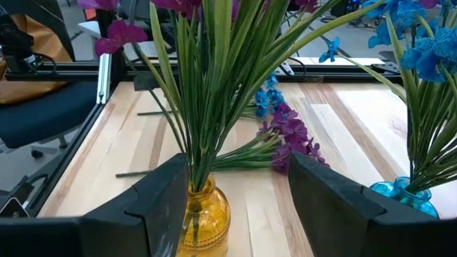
Copying the photo's arrangement of the yellow vase near [205, 232] and the blue vase near [418, 200] onto a shelf, which side would the yellow vase near [205, 232] occupy, right or left?
Answer:
left
Which of the yellow vase near [205, 232] or the blue vase near [418, 200] would come nearer the other if slid leftward in the camera's view?
Answer:
the blue vase
